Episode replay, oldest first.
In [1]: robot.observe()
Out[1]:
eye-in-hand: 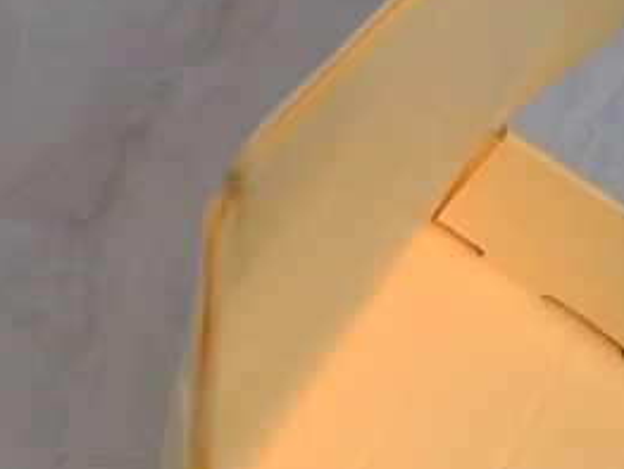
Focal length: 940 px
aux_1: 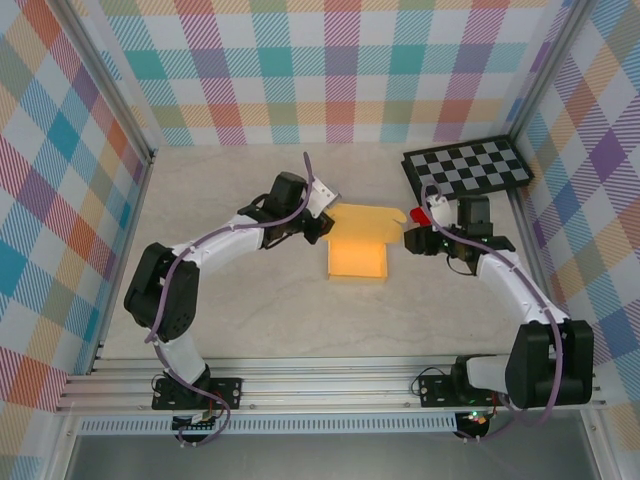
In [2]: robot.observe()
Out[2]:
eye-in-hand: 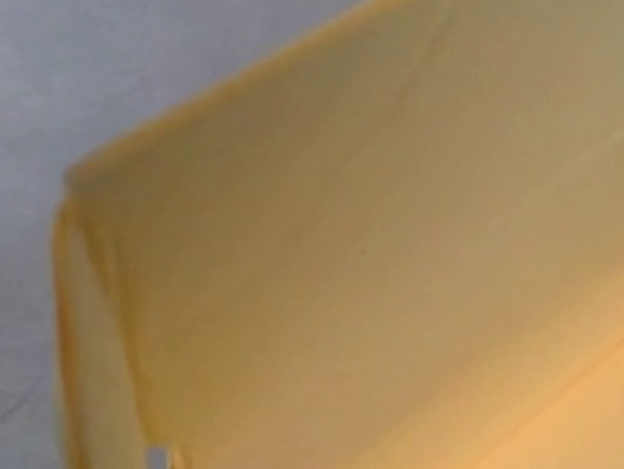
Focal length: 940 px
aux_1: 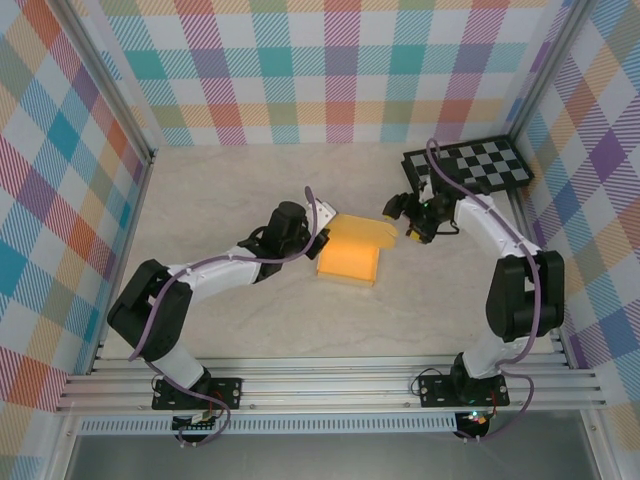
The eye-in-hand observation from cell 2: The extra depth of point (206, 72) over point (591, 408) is 2.5 inches.
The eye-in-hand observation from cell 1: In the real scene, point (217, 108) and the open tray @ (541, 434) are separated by 4.8 inches, point to point.
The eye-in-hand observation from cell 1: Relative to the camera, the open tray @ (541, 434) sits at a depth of 9.8 inches.
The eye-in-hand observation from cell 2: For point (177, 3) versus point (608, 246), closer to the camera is point (608, 246).
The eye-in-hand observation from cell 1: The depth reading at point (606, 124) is 11.8 inches.
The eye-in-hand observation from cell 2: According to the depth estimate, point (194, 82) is 11.5 inches from the camera.
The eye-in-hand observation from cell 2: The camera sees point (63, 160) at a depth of 11.0 inches.
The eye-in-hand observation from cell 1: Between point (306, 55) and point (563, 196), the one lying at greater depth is point (306, 55).
